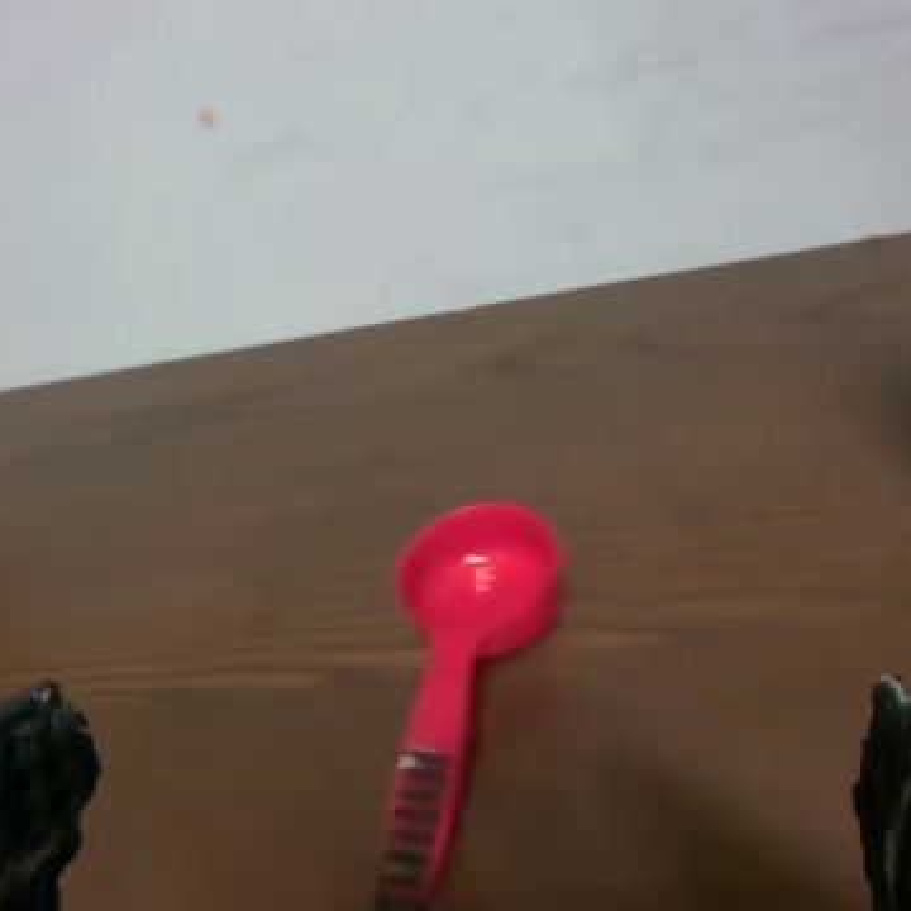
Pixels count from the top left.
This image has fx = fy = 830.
The approach-axis offset between the TCP and the red scoop at (479, 565) is 21.7 cm.
